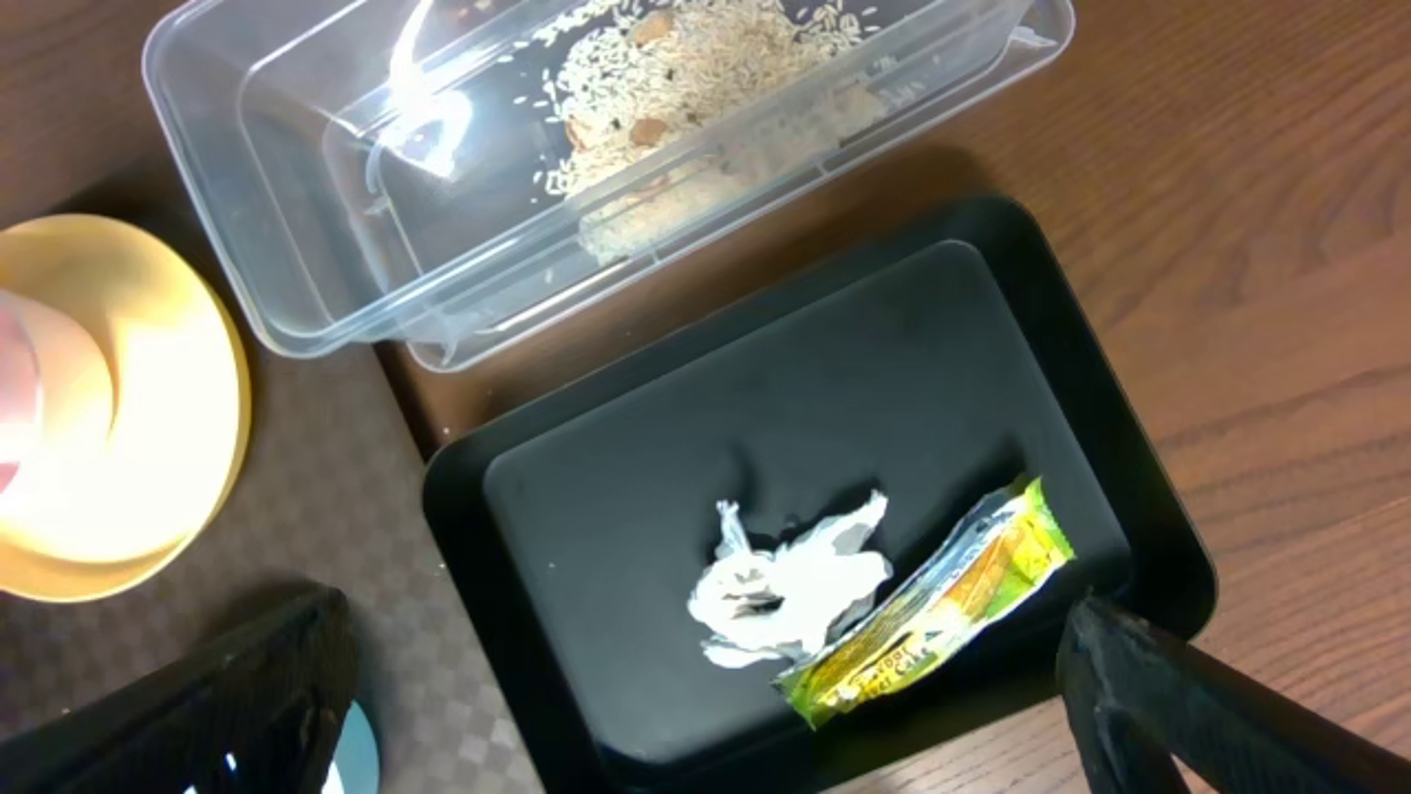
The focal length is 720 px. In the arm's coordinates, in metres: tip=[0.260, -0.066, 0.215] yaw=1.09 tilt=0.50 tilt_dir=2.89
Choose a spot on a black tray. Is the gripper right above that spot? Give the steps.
Black tray: at (905, 376)
Where the gripper would land: (763, 502)
Gap right in the image: about 0.062 m
Gap up in the image: about 0.055 m
Image right, in the arm's axes = (cos(yaw), sin(yaw)) = (cos(1.09), sin(1.09)) = (0.462, 0.887)
Image up, in the arm's axes = (-sin(yaw), cos(yaw)) = (-0.887, 0.462)
Move = gap right * image right + gap up * image up = 0.062 * (0.462, 0.887) + 0.055 * (-0.887, 0.462) = (-0.020, 0.080) m
Goal = tip + move = (0.260, -0.066) + (-0.020, 0.080) = (0.240, 0.014) m
Distance to move = sqrt((-0.020)^2 + 0.080^2) = 0.082 m
Lined up (within 0.02 m)? 0.082 >= 0.02, so no
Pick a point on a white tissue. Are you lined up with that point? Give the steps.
White tissue: at (772, 596)
Where the gripper would land: (763, 502)
Gap right in the image: about 0.005 m
Gap up in the image: about -0.039 m
Image right, in the arm's axes = (cos(yaw), sin(yaw)) = (cos(1.09), sin(1.09)) = (0.462, 0.887)
Image up, in the arm's axes = (-sin(yaw), cos(yaw)) = (-0.887, 0.462)
Move = gap right * image right + gap up * image up = 0.005 * (0.462, 0.887) + (-0.039) * (-0.887, 0.462) = (0.037, -0.014) m
Goal = tip + move = (0.260, -0.066) + (0.037, -0.014) = (0.297, -0.080) m
Distance to move = sqrt(0.037^2 + (-0.014)^2) = 0.040 m
Lined up (within 0.02 m)? 0.040 >= 0.02, so no
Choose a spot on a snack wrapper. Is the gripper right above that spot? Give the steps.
Snack wrapper: at (1006, 550)
Where the gripper would land: (763, 502)
Gap right in the image: about 0.099 m
Gap up in the image: about -0.016 m
Image right, in the arm's axes = (cos(yaw), sin(yaw)) = (cos(1.09), sin(1.09)) = (0.462, 0.887)
Image up, in the arm's axes = (-sin(yaw), cos(yaw)) = (-0.887, 0.462)
Move = gap right * image right + gap up * image up = 0.099 * (0.462, 0.887) + (-0.016) * (-0.887, 0.462) = (0.060, 0.080) m
Goal = tip + move = (0.260, -0.066) + (0.060, 0.080) = (0.320, 0.014) m
Distance to move = sqrt(0.060^2 + 0.080^2) = 0.100 m
Lined up (within 0.02 m)? 0.100 >= 0.02, so no
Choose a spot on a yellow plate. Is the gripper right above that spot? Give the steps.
Yellow plate: at (84, 263)
Where the gripper would land: (763, 502)
Gap right in the image: about -0.332 m
Gap up in the image: about 0.111 m
Image right, in the arm's axes = (cos(yaw), sin(yaw)) = (cos(1.09), sin(1.09)) = (0.462, 0.887)
Image up, in the arm's axes = (-sin(yaw), cos(yaw)) = (-0.887, 0.462)
Move = gap right * image right + gap up * image up = -0.332 * (0.462, 0.887) + 0.111 * (-0.887, 0.462) = (-0.252, -0.243) m
Goal = tip + move = (0.260, -0.066) + (-0.252, -0.243) = (0.008, -0.309) m
Distance to move = sqrt((-0.252)^2 + (-0.243)^2) = 0.350 m
Lined up (within 0.02 m)? 0.350 >= 0.02, so no
